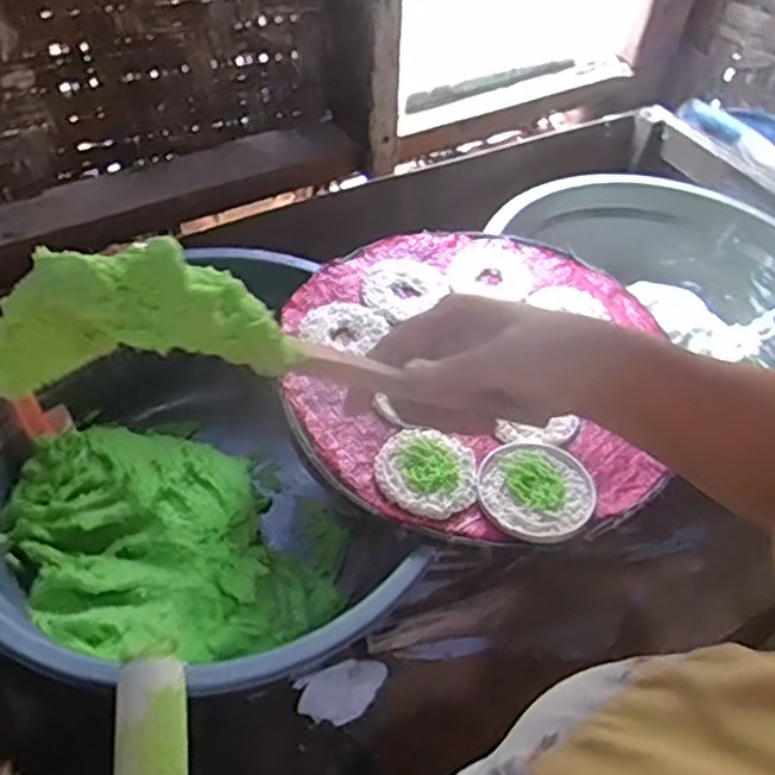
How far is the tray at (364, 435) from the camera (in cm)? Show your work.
Opposite edges: (284, 328), (659, 328)
Real size ≈ 32.7 cm
Size in pixels = 659 − 284 = 375 px
Focal length ≈ 750 px
Distance from the camera = focal length × real size ÷ size in pixels = 750 × 32.7 ÷ 375 = 65.4 cm
